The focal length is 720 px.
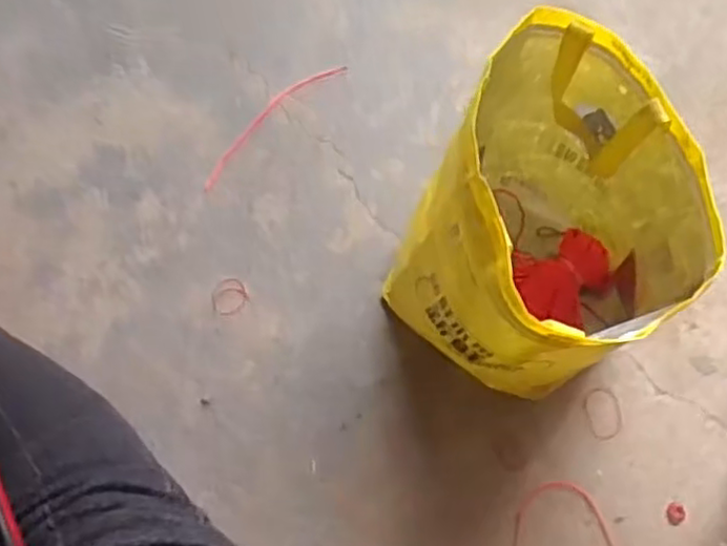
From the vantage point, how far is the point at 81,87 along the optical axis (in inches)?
33.71

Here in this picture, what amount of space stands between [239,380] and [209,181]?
0.231 m

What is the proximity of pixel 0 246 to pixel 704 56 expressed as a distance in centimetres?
85.6

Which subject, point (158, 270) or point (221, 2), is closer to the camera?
point (158, 270)

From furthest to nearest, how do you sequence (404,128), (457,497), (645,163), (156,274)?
(404,128) → (156,274) → (457,497) → (645,163)

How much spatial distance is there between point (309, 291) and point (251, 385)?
0.117 metres

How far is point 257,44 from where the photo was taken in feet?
2.983

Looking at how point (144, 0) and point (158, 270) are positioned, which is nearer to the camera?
point (158, 270)

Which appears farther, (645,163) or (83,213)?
(83,213)

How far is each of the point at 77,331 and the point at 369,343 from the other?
304mm

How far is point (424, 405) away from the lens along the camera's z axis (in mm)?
735

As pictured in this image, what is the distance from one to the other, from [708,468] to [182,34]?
30.49 inches

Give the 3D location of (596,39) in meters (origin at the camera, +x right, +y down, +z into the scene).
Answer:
(0.195, -0.196, 0.602)

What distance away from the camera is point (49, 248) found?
30.54 inches

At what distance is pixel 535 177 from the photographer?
2.572 feet

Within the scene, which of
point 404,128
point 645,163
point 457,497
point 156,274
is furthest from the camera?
point 404,128

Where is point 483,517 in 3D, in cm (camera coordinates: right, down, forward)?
(11.7, 23.7, 69.8)

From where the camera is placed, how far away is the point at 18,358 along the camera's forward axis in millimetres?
593

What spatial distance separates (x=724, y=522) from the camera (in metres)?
0.688

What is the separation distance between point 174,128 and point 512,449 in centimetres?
51.8

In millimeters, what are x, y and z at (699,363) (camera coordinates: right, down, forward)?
(351, 95, 752)

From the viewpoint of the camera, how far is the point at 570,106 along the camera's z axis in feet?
2.227

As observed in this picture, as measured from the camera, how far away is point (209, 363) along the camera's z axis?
0.746 metres
